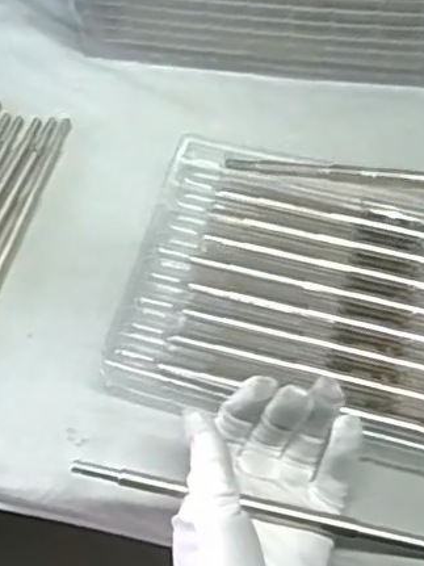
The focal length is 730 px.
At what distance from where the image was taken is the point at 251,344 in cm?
41.2

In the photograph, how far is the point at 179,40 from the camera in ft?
1.722

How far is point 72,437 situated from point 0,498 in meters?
0.051

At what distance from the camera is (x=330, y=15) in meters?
0.482

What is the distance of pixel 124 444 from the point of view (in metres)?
0.398

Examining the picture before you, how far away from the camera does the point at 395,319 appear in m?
0.415

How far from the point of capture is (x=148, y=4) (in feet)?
1.659

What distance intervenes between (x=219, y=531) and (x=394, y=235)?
0.689 ft

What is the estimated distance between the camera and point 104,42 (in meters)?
0.533

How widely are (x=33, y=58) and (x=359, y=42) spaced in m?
0.232

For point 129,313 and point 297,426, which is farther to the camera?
point 129,313

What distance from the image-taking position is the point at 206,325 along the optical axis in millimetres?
417

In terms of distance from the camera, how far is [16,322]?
1.444 ft

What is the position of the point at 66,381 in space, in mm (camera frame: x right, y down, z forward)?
(-84, 57, 419)

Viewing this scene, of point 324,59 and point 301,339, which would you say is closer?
point 301,339

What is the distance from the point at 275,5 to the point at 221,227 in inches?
5.98

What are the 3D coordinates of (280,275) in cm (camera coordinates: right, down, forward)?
(4.0, -0.4, 43.0)

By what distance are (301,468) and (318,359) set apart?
6.3cm

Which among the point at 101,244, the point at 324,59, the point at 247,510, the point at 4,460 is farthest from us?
the point at 324,59

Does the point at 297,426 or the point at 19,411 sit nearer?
the point at 297,426

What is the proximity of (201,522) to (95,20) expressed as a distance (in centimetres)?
35.6

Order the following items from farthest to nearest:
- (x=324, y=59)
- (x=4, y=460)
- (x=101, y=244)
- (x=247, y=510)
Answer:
(x=324, y=59)
(x=101, y=244)
(x=4, y=460)
(x=247, y=510)

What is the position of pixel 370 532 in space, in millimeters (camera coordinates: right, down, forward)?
(78, 123, 358)
